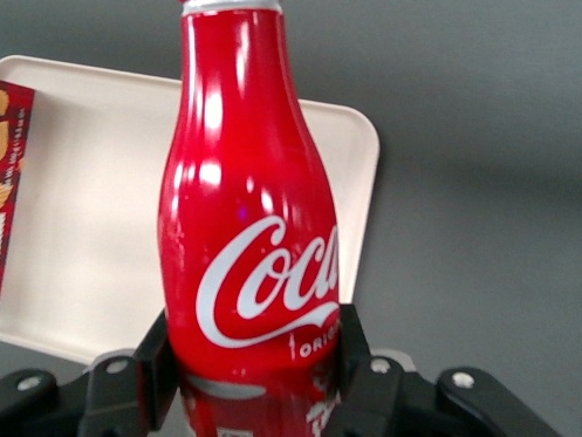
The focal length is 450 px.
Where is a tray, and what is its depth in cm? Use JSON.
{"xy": [81, 289], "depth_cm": 40.8}
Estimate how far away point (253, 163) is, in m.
0.10
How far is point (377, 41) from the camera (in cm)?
38.6
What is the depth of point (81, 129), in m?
0.41
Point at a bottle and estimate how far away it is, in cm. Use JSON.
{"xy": [247, 223], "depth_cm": 10.2}
